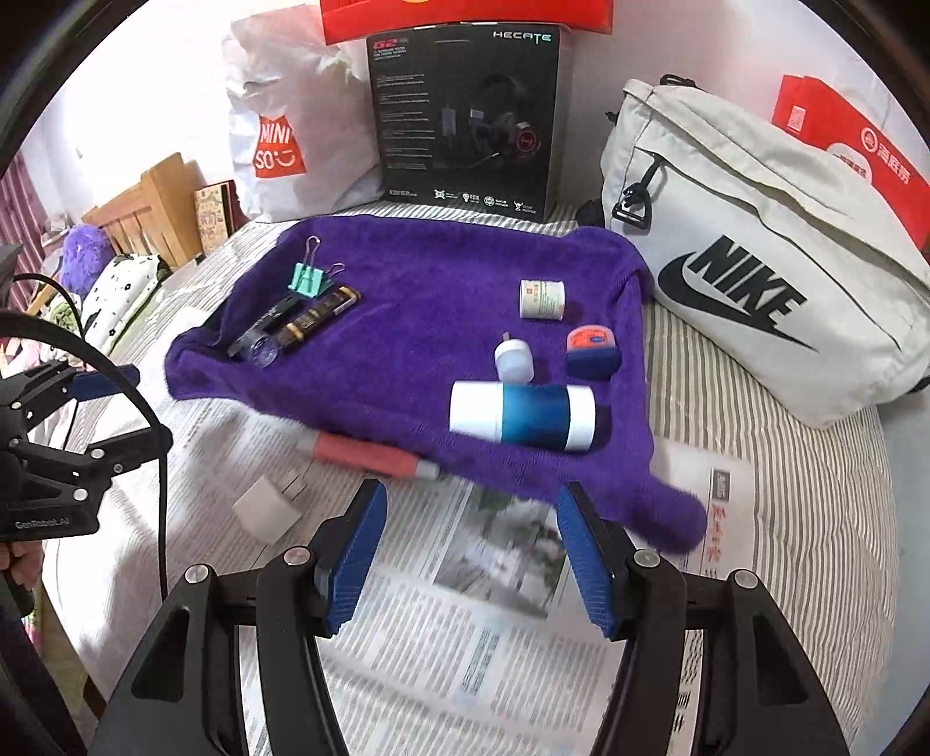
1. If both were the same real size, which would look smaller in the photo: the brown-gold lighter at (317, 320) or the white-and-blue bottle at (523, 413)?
the brown-gold lighter
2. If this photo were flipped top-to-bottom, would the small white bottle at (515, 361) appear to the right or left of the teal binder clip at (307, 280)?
right
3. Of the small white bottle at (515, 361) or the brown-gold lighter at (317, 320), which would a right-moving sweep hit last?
the small white bottle
